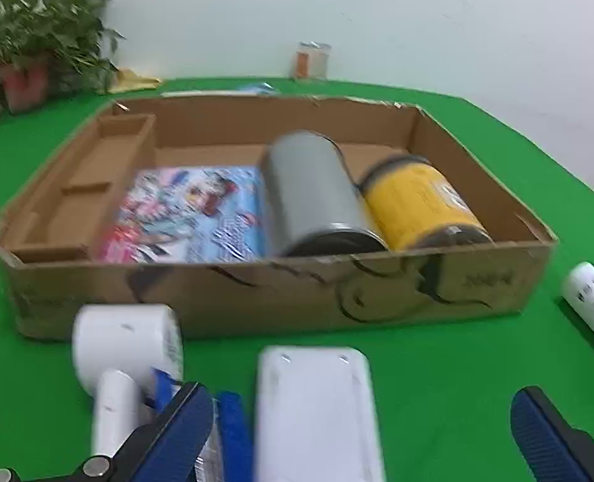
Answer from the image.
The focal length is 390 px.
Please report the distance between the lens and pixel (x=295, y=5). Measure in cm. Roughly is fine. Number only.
89
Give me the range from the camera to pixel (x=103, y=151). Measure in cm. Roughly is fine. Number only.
40
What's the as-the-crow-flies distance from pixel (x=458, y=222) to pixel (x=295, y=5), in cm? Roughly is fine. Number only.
90
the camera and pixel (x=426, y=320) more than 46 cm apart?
no
